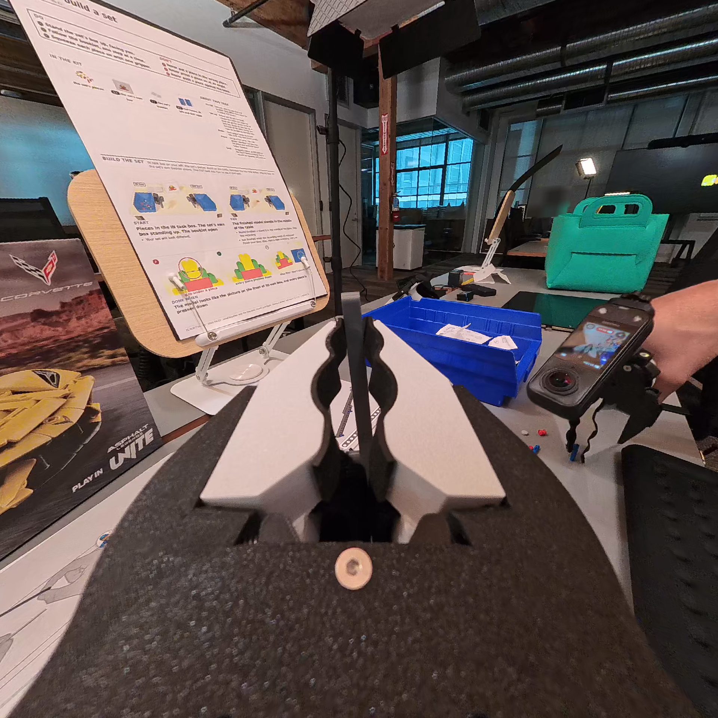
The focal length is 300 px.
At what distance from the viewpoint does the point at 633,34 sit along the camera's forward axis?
352.2 cm

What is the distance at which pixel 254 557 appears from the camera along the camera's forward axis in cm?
5.1

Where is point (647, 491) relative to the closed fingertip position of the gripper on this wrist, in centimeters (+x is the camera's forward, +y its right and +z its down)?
(14.7, 28.7, 14.7)

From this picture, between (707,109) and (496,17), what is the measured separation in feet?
15.22

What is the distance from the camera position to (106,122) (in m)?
0.37

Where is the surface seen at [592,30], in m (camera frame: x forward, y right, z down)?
(3.681, 2.858, -4.019)

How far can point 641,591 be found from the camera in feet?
0.74

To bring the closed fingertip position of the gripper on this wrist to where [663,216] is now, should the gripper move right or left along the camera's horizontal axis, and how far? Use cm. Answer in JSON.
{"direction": "right", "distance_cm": 99.5}

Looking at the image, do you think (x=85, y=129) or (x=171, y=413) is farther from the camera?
(x=171, y=413)

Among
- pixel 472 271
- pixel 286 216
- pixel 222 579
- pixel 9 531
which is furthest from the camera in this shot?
pixel 472 271

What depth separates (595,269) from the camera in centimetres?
109.5

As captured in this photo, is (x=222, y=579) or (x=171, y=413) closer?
(x=222, y=579)

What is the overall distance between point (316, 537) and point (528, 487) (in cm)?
6.3

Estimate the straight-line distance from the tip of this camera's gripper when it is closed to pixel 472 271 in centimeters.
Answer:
158.8

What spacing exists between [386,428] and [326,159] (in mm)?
5928

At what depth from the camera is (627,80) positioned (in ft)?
15.15

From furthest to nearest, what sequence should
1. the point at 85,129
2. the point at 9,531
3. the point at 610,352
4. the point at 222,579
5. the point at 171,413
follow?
1. the point at 171,413
2. the point at 85,129
3. the point at 9,531
4. the point at 610,352
5. the point at 222,579

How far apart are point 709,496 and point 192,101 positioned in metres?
0.81

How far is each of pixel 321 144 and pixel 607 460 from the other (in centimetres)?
577.1

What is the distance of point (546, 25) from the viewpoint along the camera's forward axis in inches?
150.29

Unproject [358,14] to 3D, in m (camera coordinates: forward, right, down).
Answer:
(0.609, -0.002, -0.698)

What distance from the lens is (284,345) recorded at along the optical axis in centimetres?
72.5

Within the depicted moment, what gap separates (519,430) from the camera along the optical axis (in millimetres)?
422

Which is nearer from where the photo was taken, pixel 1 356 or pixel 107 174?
pixel 1 356

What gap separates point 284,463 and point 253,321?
413 mm

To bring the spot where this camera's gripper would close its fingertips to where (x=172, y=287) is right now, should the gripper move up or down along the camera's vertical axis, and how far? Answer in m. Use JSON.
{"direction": "up", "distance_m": 0.078}

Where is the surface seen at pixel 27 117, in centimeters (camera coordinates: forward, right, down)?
(266.5, -293.6, -213.6)
